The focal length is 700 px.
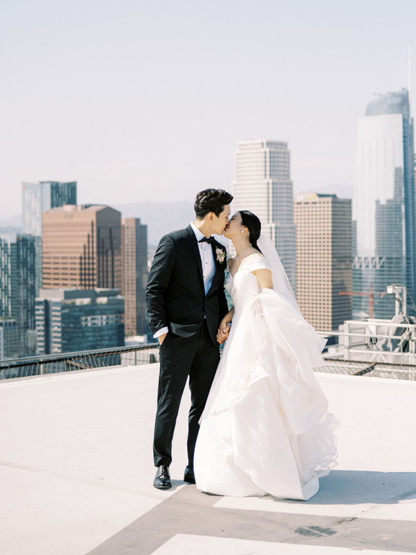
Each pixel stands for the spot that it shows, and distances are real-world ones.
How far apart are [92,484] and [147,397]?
2.76 m

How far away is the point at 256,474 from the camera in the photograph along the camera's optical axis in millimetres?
3556

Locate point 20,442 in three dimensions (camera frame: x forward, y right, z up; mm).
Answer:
(4861, -1285, -1134)

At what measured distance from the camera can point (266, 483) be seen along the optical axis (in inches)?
140

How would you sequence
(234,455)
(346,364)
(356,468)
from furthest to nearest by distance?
(346,364) > (356,468) > (234,455)

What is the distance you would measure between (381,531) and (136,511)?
3.82 feet

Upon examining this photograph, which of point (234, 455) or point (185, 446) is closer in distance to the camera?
point (234, 455)

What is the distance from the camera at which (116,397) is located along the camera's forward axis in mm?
6616

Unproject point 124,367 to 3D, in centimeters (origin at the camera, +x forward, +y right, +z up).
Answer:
(852, -100, -109)

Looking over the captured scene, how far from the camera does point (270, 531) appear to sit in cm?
311

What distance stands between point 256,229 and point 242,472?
1.31 meters

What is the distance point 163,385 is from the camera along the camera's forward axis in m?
3.93

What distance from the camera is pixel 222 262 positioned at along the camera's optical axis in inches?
160

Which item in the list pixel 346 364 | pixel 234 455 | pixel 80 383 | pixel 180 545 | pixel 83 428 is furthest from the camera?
pixel 346 364

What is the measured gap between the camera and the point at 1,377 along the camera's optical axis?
26.0 feet

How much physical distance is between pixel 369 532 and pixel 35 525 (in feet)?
4.97

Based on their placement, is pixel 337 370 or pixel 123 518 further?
pixel 337 370

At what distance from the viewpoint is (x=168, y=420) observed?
12.8ft

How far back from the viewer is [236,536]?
10.0 ft

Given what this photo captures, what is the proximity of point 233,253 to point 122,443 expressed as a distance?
64.8 inches

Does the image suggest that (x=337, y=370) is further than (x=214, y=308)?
Yes

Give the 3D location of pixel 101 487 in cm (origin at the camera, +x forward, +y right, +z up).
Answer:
(384, -58, -114)

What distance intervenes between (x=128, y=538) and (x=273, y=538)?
2.06ft
